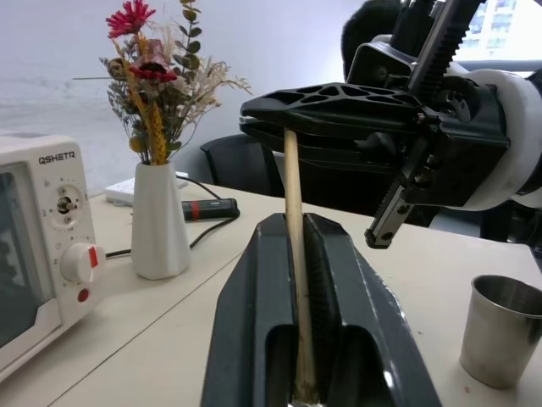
Compare the depth of the spot at pixel (364,273) and the cup @ (499,327); which is closer to the camera? Answer in a sentence.
Of the spot at pixel (364,273) and the cup @ (499,327), the lower depth value goes to the spot at pixel (364,273).
Compare the depth of the spot at pixel (51,118) and the spot at pixel (205,152); which is closer to the camera? Answer in a sentence.
Of the spot at pixel (51,118) and the spot at pixel (205,152), the lower depth value goes to the spot at pixel (51,118).
Compare the depth of the spot at pixel (492,184) and the spot at pixel (41,315); which is closer to the camera? Answer in a sentence.
Of the spot at pixel (492,184) and the spot at pixel (41,315), the lower depth value goes to the spot at pixel (492,184).
